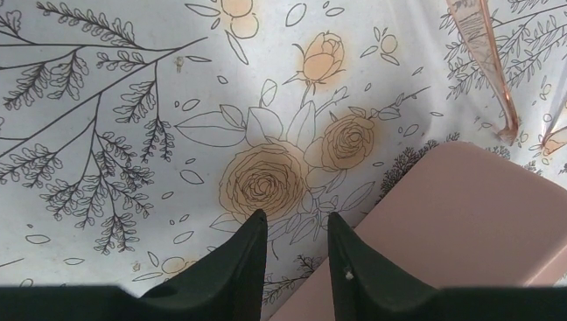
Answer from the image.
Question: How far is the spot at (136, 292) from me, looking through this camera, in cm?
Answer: 15.9 cm.

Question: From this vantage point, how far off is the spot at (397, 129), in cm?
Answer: 17.1 cm.

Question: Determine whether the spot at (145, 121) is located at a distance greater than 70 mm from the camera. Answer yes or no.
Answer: Yes.

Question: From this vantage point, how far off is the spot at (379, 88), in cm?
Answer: 15.8 cm.

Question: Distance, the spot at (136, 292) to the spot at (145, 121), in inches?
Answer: 3.0 in.

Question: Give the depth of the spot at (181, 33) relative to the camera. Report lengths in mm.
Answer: 123 mm.

